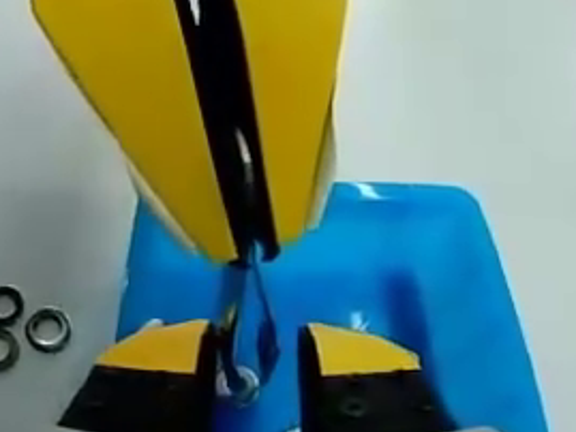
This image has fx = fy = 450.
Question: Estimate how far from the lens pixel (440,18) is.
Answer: 370 mm

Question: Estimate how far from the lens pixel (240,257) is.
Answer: 65 mm

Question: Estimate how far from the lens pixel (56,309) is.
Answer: 166 mm

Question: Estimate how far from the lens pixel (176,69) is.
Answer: 58 mm

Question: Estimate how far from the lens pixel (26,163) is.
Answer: 207 mm

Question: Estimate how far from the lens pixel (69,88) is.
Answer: 246 mm

